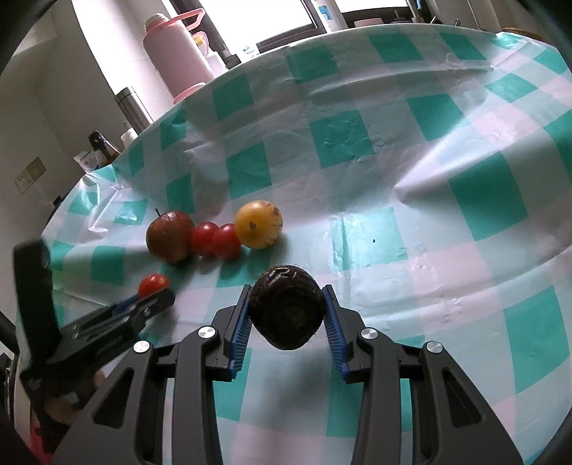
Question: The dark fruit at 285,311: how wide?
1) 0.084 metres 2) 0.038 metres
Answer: 2)

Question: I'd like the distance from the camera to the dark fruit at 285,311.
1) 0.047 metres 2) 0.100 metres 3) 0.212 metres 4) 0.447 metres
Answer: 2)

